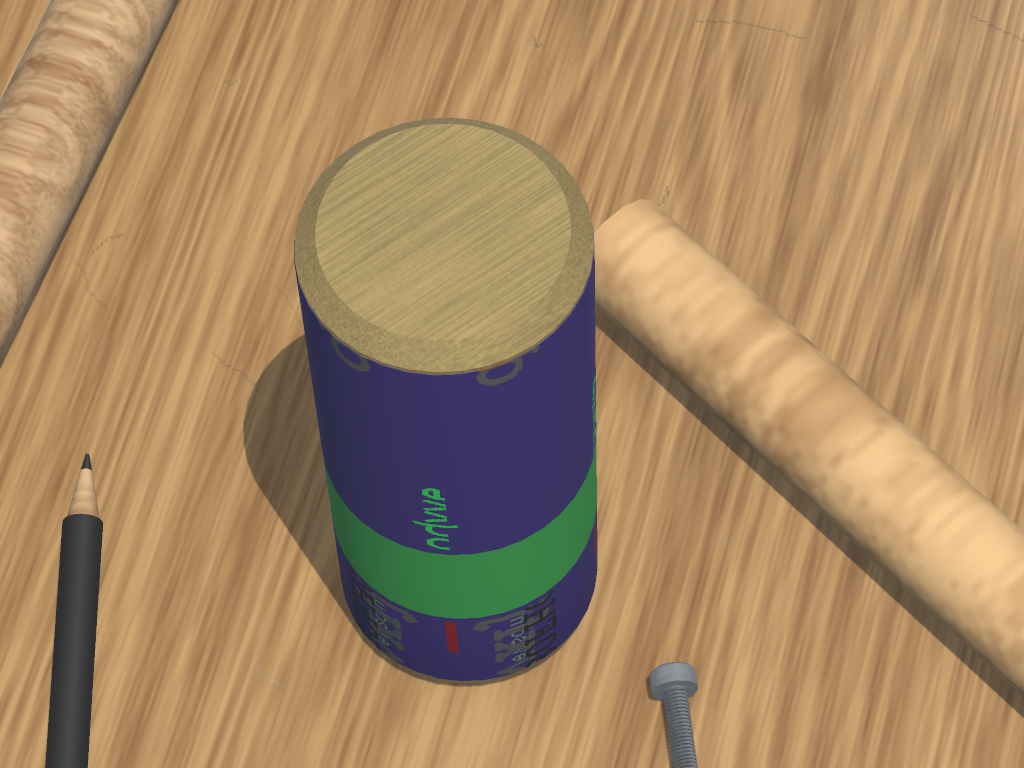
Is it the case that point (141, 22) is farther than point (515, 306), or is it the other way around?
point (141, 22)

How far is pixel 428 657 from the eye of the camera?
0.713 metres

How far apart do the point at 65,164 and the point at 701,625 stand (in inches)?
6.72

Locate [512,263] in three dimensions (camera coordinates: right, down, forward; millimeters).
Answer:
(0, -21, 618)

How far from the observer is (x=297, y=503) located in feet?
2.451

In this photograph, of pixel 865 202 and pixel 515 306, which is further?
pixel 865 202

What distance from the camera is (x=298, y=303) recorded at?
0.772m

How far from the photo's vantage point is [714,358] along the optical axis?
736 millimetres

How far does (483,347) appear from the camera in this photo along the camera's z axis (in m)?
0.611

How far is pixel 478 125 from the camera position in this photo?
63.4 centimetres

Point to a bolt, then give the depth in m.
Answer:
(675, 698), 0.715 m

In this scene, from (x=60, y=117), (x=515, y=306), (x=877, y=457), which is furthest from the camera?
(x=60, y=117)

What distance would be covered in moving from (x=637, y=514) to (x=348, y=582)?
68mm

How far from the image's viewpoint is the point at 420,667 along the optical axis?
71.9 cm

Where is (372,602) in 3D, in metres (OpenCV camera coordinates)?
(-0.028, 0.043, 0.705)

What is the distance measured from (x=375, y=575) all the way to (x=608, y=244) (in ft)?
0.326

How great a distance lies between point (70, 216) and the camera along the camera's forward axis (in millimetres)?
774
